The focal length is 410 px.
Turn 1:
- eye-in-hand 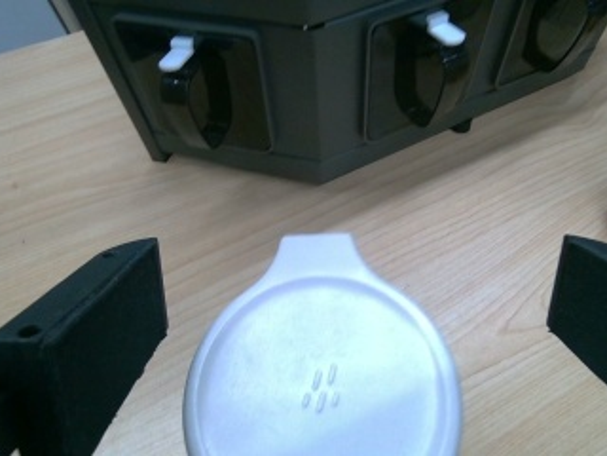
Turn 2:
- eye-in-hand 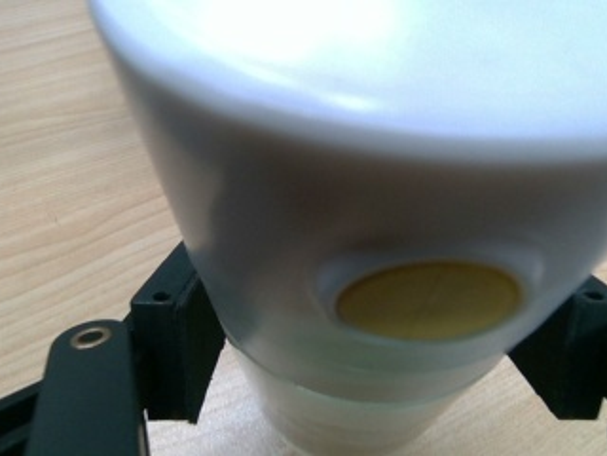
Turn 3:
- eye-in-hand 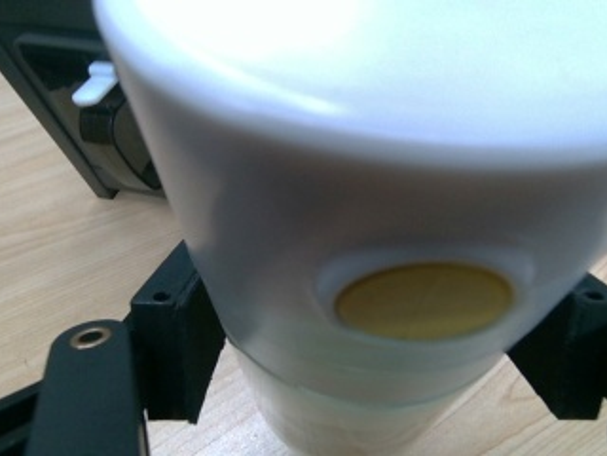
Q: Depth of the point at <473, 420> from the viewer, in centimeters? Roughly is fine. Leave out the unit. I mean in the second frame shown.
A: 15
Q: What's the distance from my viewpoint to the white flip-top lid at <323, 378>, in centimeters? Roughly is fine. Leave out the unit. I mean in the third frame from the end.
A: 8
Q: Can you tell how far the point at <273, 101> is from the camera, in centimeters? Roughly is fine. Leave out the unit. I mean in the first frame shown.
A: 22
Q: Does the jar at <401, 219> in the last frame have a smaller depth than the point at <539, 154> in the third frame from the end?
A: Yes
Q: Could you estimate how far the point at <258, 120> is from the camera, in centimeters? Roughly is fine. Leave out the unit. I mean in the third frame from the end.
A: 23
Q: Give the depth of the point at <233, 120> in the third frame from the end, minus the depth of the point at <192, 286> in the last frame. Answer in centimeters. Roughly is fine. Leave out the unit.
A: 16
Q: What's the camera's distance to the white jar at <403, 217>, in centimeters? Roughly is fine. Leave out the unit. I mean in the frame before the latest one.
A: 4
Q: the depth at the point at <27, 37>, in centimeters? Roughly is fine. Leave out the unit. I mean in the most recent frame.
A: 16
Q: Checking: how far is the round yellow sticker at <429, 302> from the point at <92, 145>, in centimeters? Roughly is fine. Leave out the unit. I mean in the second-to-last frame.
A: 24
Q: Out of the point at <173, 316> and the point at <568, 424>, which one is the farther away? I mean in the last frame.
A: point at <568, 424>
